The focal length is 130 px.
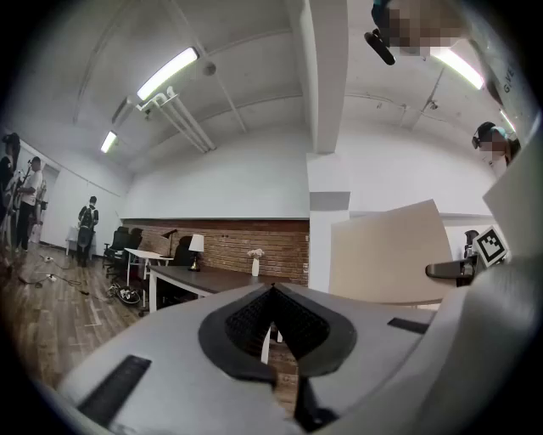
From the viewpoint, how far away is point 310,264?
3.969ft

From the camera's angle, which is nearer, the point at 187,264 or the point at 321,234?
the point at 321,234

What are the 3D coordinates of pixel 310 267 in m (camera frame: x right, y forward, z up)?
(0.370, 1.188, -0.486)

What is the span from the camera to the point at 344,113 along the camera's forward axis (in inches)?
64.94

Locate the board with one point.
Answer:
(386, 252)

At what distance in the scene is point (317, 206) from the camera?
132.6 cm

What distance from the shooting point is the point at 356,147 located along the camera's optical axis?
1.520 metres

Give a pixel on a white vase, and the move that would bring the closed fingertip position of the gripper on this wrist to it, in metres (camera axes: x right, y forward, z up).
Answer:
[255, 266], offset (-0.196, 1.277, -0.494)

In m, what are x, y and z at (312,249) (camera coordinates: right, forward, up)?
(0.403, 1.235, -0.316)

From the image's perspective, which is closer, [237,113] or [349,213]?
[349,213]

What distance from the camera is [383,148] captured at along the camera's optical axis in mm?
1418

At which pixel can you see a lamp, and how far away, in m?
(196, 245), 1.221 m

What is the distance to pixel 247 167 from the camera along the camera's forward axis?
1836 mm

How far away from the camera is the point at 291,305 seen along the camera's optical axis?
0.082 meters

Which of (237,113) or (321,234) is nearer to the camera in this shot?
(321,234)

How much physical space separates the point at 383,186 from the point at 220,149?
269.2 cm

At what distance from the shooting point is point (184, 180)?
84.71 inches

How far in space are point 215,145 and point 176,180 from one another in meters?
1.095

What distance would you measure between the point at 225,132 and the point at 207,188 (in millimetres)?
1251

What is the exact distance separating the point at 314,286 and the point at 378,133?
2452mm
